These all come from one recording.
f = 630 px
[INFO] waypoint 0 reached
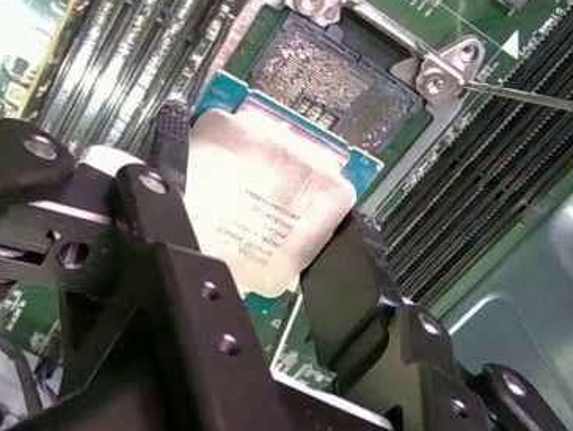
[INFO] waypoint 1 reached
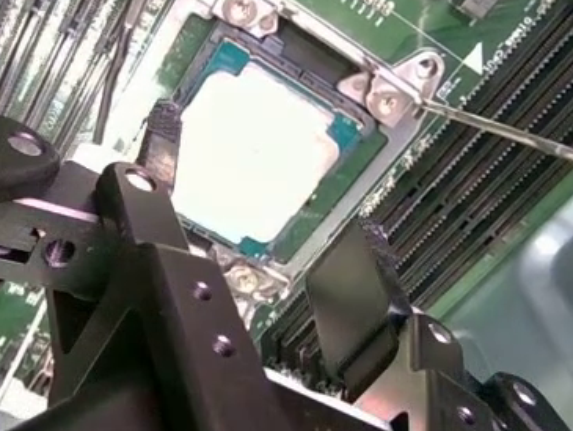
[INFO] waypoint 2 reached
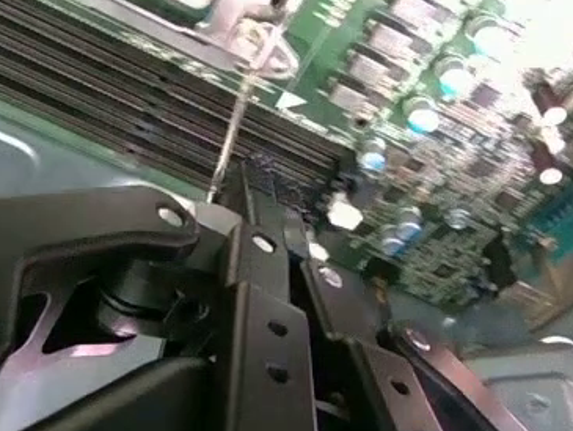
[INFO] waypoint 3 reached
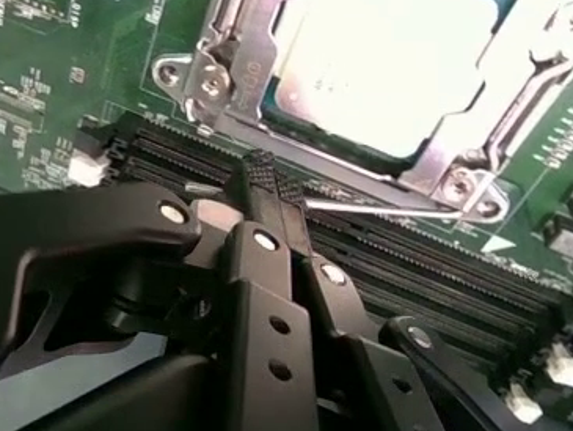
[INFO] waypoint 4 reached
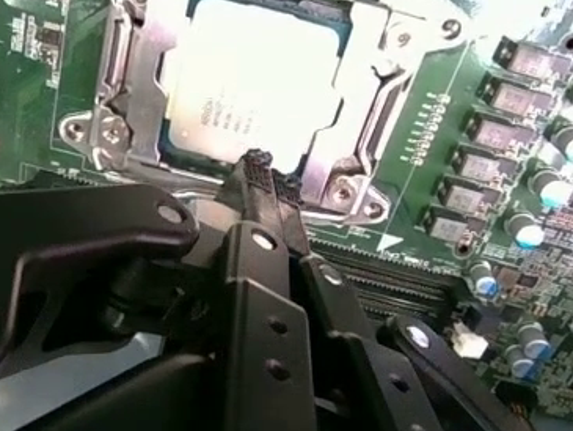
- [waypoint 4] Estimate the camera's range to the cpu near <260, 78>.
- Roughly 169 mm.
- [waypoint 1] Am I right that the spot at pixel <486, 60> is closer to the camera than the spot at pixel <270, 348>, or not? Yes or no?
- Yes.
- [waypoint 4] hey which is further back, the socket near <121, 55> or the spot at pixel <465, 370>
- The socket near <121, 55>.
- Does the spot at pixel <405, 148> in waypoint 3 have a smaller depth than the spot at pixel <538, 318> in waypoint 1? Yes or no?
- Yes.
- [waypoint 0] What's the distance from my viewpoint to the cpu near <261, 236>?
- Roughly 152 mm.
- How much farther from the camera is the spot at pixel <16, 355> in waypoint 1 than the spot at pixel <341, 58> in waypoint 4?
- 49 mm.
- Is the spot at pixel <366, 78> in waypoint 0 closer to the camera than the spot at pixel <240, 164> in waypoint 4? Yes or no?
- No.
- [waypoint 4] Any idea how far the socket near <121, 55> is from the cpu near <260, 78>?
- Roughly 38 mm.
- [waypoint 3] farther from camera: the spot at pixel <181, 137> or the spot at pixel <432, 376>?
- The spot at pixel <181, 137>.
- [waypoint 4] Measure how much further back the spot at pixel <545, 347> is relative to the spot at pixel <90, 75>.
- Roughly 37 mm.
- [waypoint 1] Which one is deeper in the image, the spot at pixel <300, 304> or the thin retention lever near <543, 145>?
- The spot at pixel <300, 304>.
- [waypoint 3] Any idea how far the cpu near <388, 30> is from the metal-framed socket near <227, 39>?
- Roughly 39 mm.
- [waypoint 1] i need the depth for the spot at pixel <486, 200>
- Roughly 191 mm.
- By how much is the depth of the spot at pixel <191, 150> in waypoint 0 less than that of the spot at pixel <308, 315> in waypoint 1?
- 71 mm.
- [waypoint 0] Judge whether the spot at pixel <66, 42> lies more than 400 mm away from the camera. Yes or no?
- No.
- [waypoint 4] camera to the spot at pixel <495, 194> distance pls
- Roughly 195 mm.
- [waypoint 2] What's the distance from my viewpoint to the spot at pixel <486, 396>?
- Roughly 111 mm.
